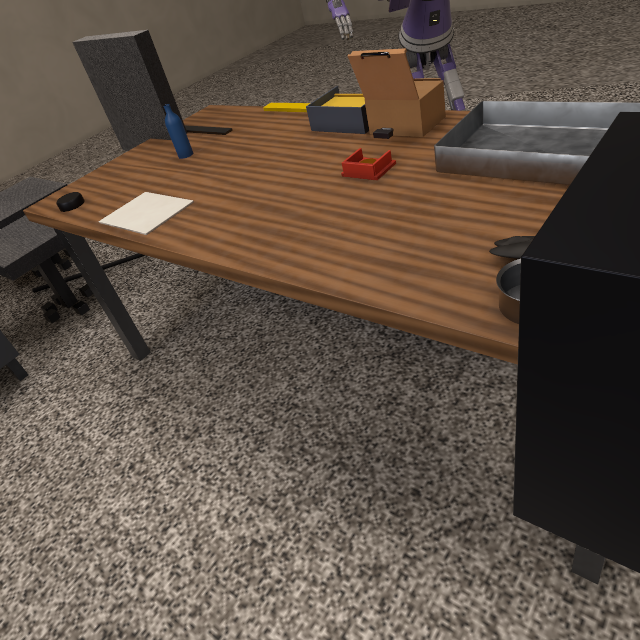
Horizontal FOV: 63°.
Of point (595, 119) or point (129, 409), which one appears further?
point (129, 409)

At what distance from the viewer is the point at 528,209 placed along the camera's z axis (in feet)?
4.42

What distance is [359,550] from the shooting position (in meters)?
1.65

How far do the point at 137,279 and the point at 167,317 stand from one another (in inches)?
21.40

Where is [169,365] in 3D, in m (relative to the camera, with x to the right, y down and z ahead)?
(-0.730, 0.221, 2.548)

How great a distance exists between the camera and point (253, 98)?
18.761 ft

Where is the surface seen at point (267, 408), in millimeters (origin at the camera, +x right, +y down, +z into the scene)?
(-219, 370, 2195)

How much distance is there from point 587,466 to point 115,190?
1978mm

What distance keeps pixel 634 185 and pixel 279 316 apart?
2.20m

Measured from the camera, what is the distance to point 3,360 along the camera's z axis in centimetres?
251.8

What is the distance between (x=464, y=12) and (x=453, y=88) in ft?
15.48

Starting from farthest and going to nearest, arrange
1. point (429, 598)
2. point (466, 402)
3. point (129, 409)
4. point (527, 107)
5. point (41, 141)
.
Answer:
point (41, 141)
point (129, 409)
point (466, 402)
point (527, 107)
point (429, 598)

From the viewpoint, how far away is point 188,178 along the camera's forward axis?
201.2 centimetres

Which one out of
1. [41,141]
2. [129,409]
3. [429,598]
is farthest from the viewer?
[41,141]

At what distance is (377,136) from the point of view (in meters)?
1.74

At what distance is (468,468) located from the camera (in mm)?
1785

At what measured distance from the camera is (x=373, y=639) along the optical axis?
145.1 cm

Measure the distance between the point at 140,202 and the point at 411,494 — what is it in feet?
4.60

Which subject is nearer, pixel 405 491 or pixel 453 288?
pixel 453 288

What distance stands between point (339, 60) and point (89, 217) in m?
5.10

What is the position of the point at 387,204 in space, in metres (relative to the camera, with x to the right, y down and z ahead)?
(0.196, -0.335, 1.525)

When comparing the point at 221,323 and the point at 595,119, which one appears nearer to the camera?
the point at 595,119

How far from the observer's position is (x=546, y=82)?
167.76 inches
